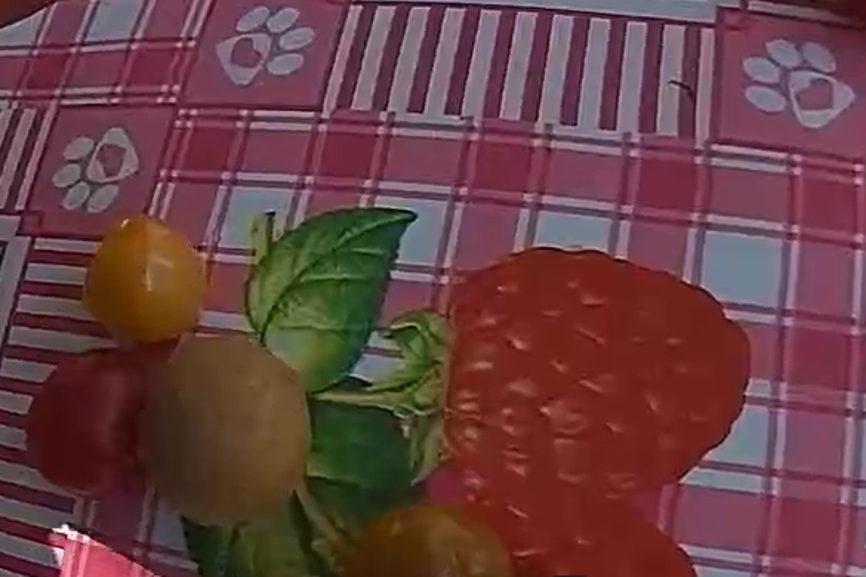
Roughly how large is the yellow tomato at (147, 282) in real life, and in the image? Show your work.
Physical span: about 2.0 cm
Opposite edges: (124, 342), (169, 228)
Span in pixels = sqrt((169 - 124)^2 + (342 - 228)^2) = 123 px
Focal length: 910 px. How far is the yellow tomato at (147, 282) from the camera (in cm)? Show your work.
Depth = focal length * physical span / span in pixels = 910 * 2.0 / 123 = 14.8 cm
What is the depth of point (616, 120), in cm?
14.7
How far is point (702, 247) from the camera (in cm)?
13.9
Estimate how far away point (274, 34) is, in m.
0.165
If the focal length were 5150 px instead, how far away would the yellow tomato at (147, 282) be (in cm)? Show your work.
Depth = focal length * physical span / span in pixels = 5150 * 2.0 / 123 = 83.7 cm
